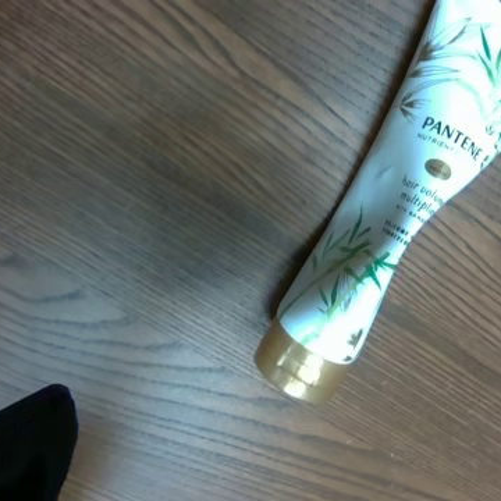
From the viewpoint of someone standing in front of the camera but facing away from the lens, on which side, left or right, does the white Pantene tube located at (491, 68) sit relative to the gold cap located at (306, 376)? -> right
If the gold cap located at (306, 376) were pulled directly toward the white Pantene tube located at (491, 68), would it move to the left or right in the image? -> right
